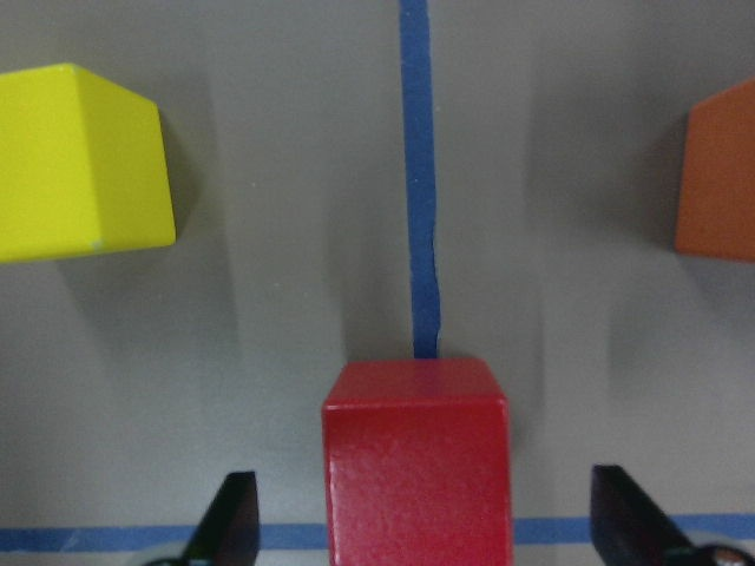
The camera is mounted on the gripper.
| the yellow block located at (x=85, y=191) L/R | Left. |
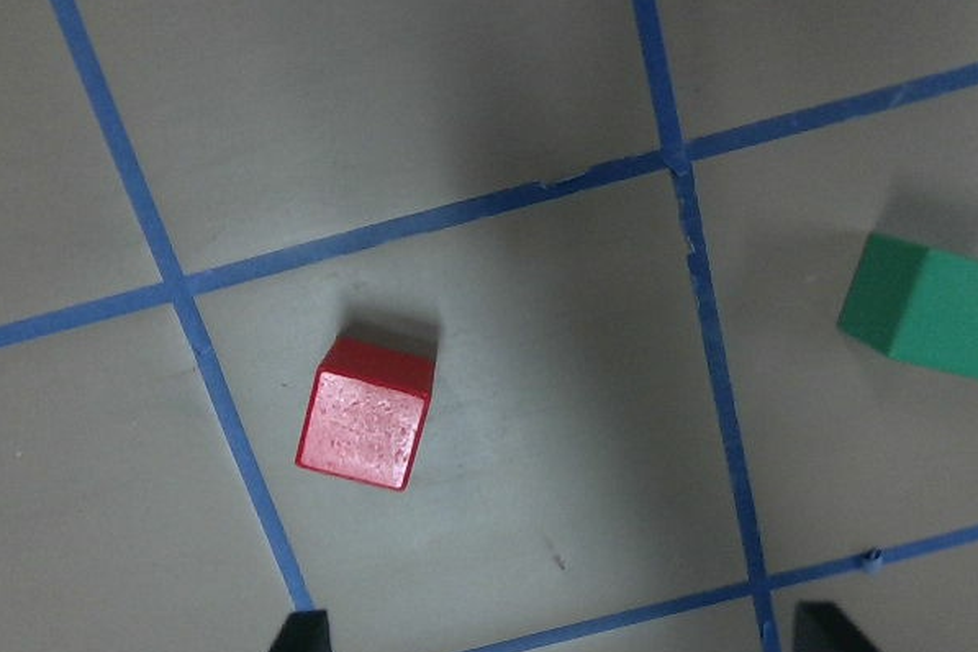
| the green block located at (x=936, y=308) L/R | Right. |
